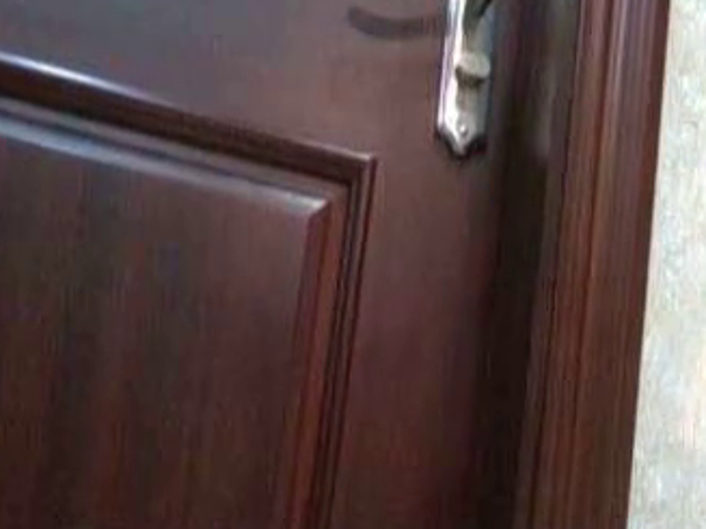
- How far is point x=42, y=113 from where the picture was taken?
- 57.2 centimeters.
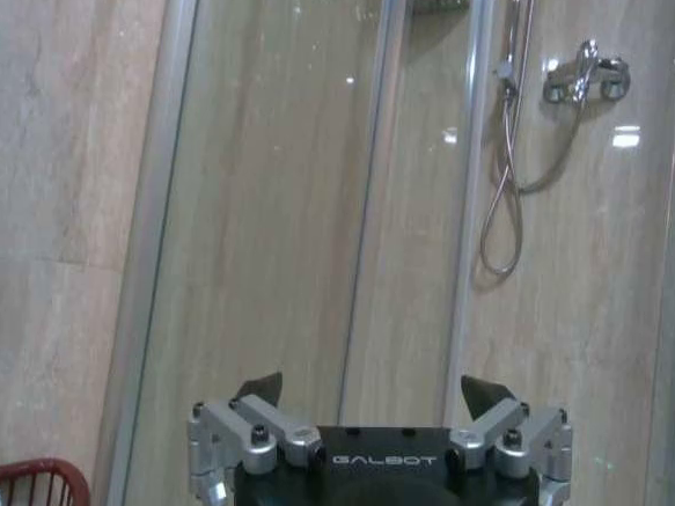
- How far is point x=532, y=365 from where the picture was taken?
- 104.7 centimeters.
